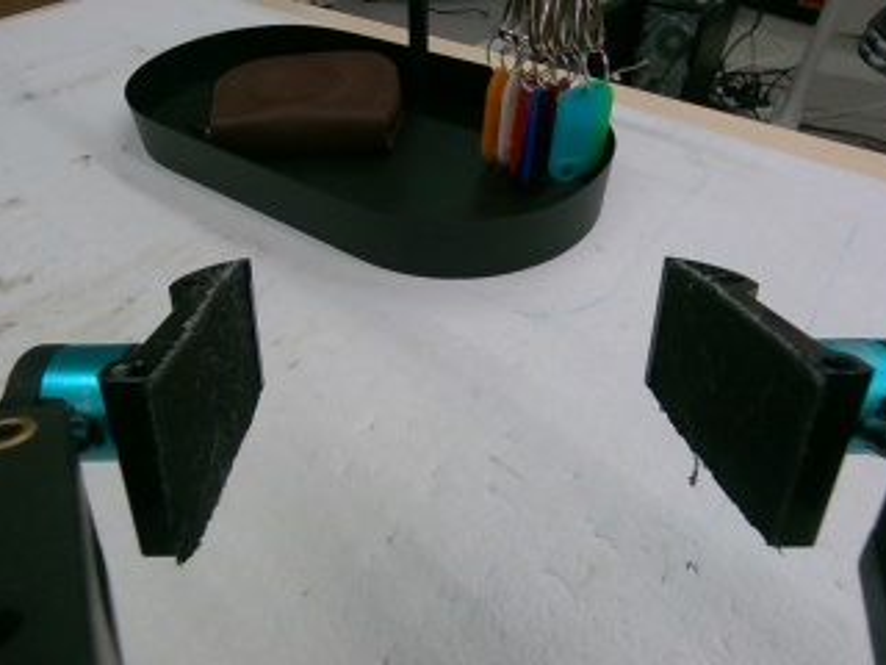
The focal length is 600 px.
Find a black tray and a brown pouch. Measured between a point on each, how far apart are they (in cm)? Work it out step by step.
Black tray: pixel (438, 228), depth ≈ 24.5 cm
Brown pouch: pixel (305, 103), depth ≈ 32.9 cm
Offset in the image plane ≈ 10.7 cm
Depth offset = 32.9 - 24.5 = 8.4 cm
Total distance = √(offset in the image plane² + depth offset²) = √(10.7² + 8.4²) = 13.6 cm
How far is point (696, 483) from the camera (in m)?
0.188
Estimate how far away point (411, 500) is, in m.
0.188
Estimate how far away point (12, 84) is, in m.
0.437
